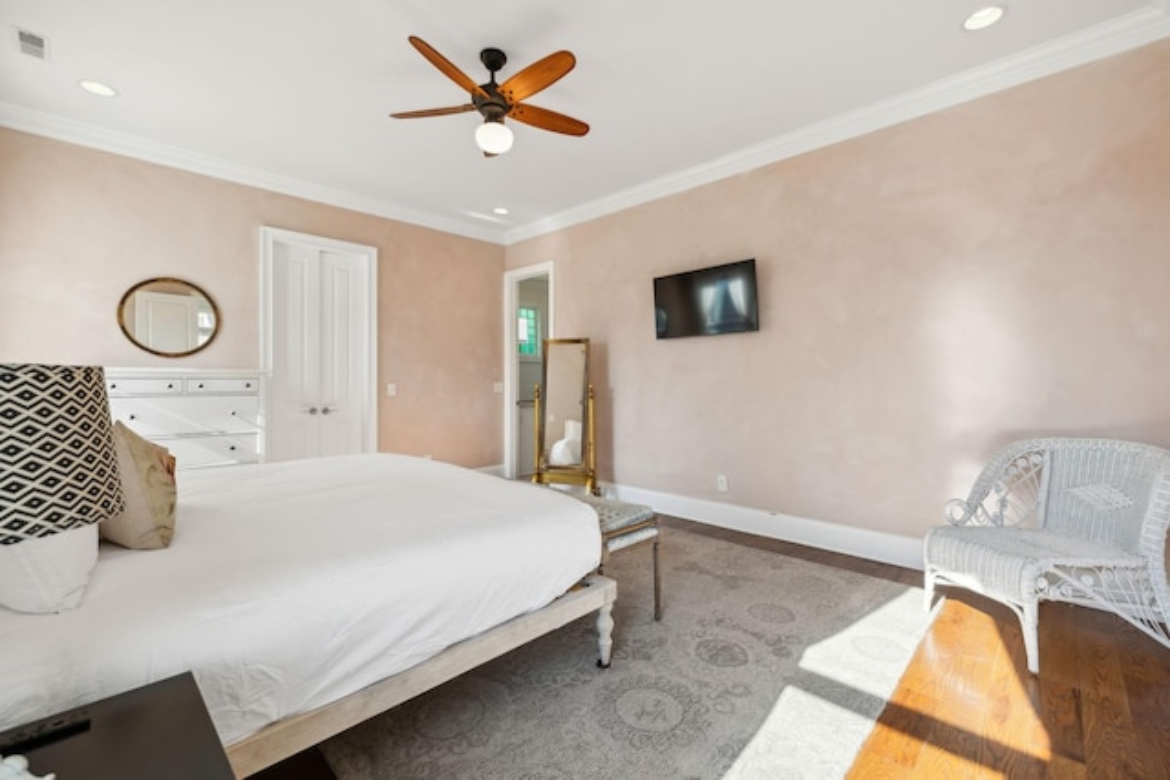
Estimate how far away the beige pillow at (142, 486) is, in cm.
137.5
